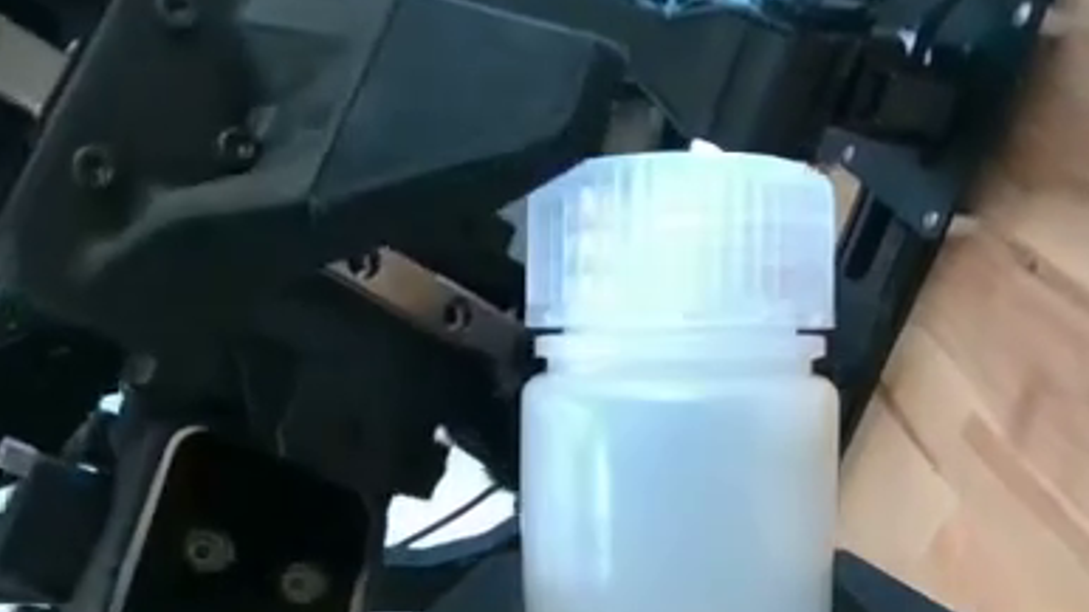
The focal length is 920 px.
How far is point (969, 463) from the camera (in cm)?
49.0
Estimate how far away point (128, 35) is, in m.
0.111
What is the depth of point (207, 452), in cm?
14.0
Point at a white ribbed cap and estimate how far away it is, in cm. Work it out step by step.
Location: (681, 243)
Opposite edges: (528, 241), (833, 241)
Size in pixels = 833 - 528 = 305 px
Physical size ≈ 3.1 cm
Distance from the camera = focal length * physical size / size in pixels = 920 * 3.1 / 305 = 9.4 cm
